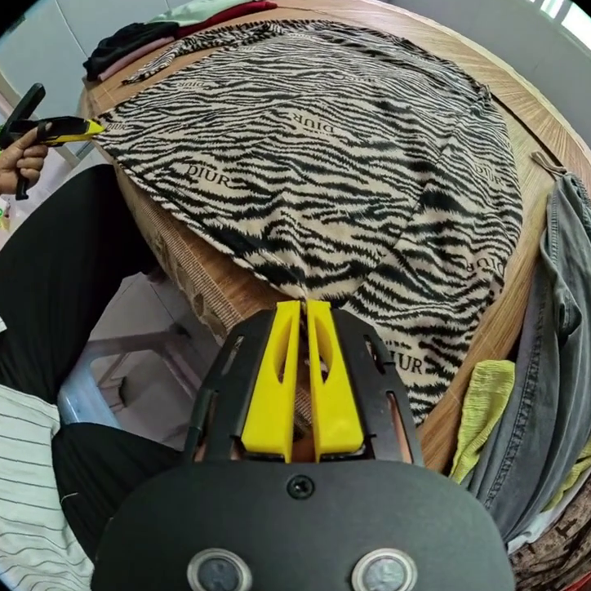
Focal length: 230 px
When the spot at (416, 202) and the spot at (434, 362) are compared by distance to the camera, the closer is the spot at (434, 362).
The camera is separated from the spot at (451, 254) by 189 mm.
The picture puts the spot at (504, 283) at a depth of 167 mm.
The depth of the spot at (196, 292) is 190 mm.
The distance between the lens and the spot at (292, 255) is 186 mm.
Looking through the camera, the spot at (228, 171) is about 216 mm away.
